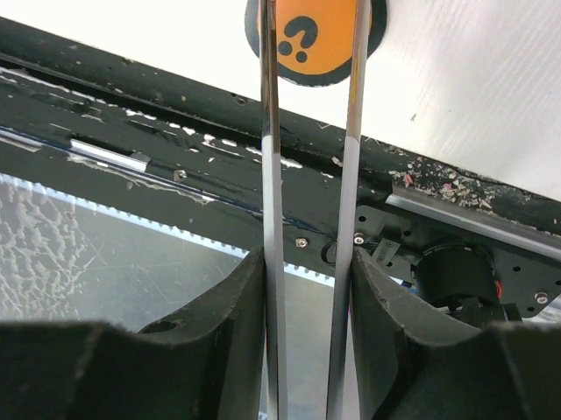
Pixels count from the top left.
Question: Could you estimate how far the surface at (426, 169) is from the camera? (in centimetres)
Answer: 30.1 cm

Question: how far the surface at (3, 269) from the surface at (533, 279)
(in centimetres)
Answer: 60.3 cm

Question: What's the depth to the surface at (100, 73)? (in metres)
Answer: 0.312 m

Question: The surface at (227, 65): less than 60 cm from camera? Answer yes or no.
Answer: yes

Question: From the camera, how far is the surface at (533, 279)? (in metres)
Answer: 0.312 m

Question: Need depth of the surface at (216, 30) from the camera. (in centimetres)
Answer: 26.0 cm

